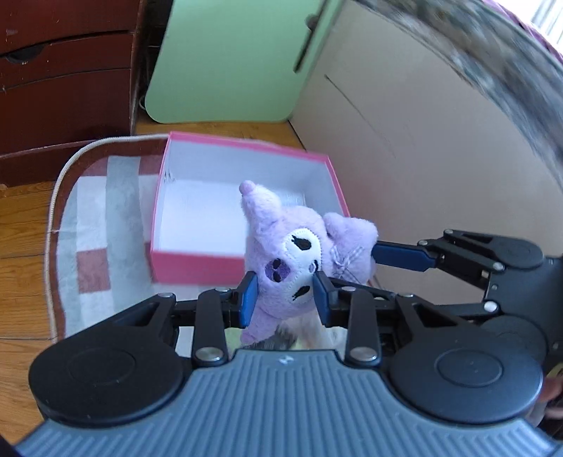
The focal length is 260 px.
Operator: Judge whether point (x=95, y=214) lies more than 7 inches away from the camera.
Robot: Yes.
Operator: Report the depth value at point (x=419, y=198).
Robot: 391 millimetres.
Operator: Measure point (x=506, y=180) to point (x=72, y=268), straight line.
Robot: 614 millimetres.
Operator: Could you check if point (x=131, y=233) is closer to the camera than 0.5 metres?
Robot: Yes.
